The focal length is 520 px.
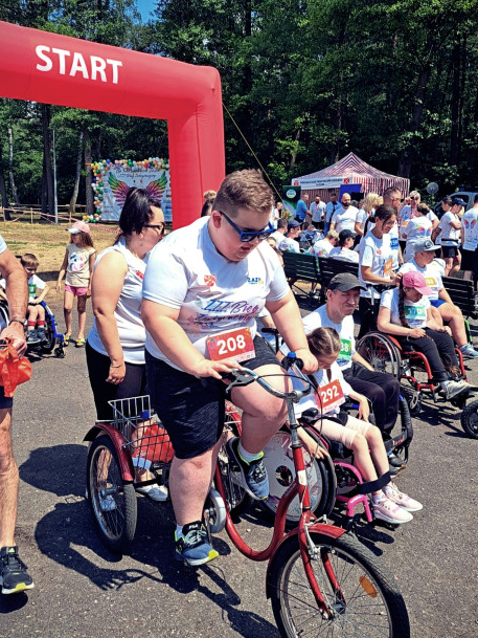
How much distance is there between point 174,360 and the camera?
217 cm

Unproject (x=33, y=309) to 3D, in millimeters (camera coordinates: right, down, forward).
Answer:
(-2683, -121, 6793)

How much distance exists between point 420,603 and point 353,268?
238 inches

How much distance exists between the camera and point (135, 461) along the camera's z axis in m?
2.91

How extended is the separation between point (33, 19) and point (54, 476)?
31.7 m

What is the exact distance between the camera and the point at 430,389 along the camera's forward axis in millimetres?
4985

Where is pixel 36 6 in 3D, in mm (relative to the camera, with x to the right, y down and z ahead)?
(-11112, -17036, 28736)

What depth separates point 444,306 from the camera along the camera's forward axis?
5794 millimetres

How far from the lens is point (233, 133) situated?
3370 cm

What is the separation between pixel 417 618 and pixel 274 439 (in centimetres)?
113

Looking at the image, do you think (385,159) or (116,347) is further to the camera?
(385,159)

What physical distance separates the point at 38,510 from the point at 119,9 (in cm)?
3543

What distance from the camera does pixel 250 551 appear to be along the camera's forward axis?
2577mm

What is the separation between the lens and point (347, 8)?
77.1 feet

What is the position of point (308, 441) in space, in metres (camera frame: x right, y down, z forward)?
(0.38, 0.67, 2.87)

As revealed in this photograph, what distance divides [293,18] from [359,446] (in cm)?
3028

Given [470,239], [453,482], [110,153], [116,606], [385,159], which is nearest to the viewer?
[116,606]

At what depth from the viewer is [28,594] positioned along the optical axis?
8.66 feet

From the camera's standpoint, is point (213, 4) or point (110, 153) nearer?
point (213, 4)

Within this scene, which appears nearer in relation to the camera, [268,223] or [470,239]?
[268,223]

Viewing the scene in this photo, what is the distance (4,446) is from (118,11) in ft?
117

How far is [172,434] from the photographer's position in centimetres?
241

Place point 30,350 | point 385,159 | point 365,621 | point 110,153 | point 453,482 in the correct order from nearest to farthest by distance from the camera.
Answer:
point 365,621 < point 453,482 < point 30,350 < point 385,159 < point 110,153
